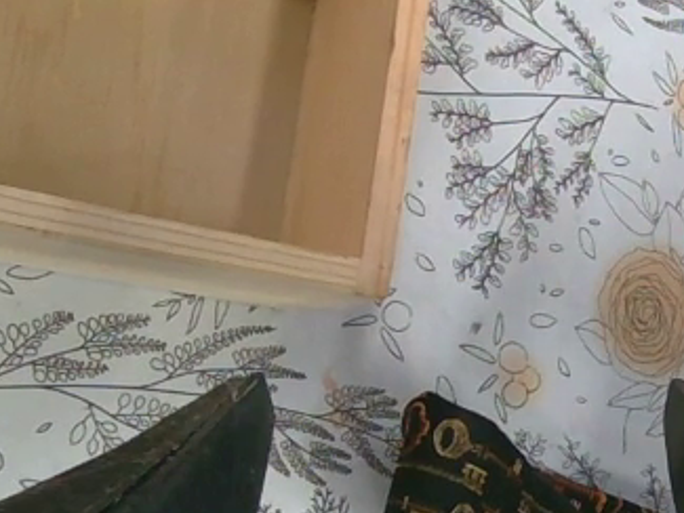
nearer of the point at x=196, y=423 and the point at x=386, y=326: The point at x=196, y=423
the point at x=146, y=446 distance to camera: 11.4 cm
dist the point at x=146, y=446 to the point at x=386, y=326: 12.2 cm
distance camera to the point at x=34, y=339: 19.9 cm
